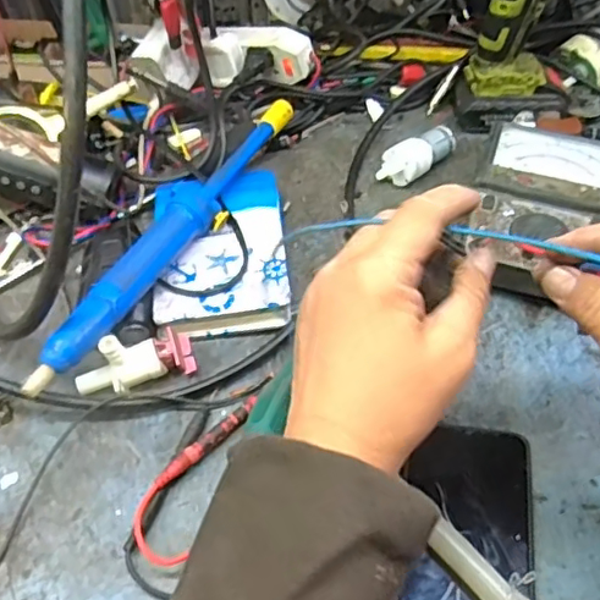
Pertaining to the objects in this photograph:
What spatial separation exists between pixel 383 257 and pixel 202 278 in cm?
23.1

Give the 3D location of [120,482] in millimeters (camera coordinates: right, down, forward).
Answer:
(-111, 113, 440)

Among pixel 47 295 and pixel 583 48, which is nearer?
pixel 47 295

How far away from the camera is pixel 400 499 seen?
0.963 ft

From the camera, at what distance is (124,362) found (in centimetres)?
46.6

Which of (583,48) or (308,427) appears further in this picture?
(583,48)

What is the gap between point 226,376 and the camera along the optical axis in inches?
18.89

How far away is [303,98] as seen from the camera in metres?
0.665

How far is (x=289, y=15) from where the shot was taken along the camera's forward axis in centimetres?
69.0

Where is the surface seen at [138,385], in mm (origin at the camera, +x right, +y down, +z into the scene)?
(-110, 58, 482)

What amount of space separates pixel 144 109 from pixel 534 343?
0.409 m

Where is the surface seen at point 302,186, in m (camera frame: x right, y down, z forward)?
(0.003, -0.101, 0.615)

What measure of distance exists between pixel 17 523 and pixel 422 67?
1.723 ft

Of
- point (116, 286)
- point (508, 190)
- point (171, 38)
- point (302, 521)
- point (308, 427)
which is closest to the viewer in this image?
point (302, 521)

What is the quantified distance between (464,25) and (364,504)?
581 millimetres

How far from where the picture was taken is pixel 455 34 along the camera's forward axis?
720 mm

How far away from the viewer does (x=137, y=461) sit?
17.71 inches

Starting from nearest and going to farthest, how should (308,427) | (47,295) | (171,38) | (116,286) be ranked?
(308,427), (47,295), (116,286), (171,38)

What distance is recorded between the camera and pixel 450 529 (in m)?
0.383

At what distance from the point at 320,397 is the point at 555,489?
0.657 ft

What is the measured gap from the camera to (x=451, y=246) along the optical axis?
0.329 meters

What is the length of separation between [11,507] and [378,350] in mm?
269

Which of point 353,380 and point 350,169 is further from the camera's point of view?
point 350,169
